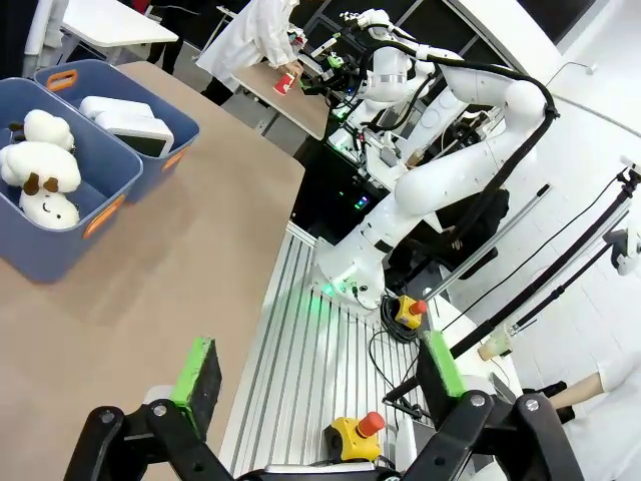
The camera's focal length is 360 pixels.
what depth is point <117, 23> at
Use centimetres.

Roughly 99.8 cm.

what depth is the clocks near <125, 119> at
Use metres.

Maybe 0.476 m.

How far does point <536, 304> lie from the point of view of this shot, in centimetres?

Looks like 228.1 cm.

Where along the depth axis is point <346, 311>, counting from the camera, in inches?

The camera is 36.8 in from point <346, 311>.

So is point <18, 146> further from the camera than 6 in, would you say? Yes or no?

Yes

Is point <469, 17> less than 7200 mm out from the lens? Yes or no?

Yes

